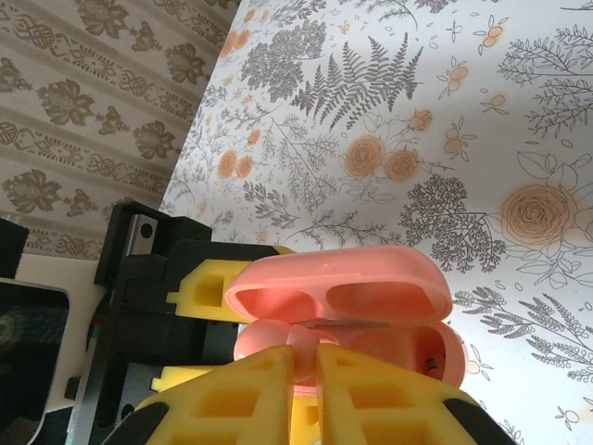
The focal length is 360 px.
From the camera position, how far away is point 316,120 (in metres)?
0.383

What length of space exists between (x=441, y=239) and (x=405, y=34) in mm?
197

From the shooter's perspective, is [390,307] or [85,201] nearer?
[390,307]

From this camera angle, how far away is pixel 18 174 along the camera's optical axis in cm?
51.7

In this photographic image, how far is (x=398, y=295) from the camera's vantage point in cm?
9.5

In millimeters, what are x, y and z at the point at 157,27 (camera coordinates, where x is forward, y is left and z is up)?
(574, 226, 312)

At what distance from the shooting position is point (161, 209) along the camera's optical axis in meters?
0.580

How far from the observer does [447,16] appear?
0.996 ft

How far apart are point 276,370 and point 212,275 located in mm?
56

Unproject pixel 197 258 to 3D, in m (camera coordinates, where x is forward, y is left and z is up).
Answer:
(0.127, 0.036, -0.013)

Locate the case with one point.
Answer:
(338, 288)

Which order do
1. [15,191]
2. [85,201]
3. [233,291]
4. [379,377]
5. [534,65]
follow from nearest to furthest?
1. [379,377]
2. [233,291]
3. [534,65]
4. [15,191]
5. [85,201]

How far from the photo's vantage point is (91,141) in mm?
563

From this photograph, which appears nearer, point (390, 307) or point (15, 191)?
point (390, 307)

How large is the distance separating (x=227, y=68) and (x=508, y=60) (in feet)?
1.327

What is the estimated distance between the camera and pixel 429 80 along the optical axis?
0.301m

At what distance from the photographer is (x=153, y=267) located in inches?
5.19

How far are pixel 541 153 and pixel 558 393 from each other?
0.143m
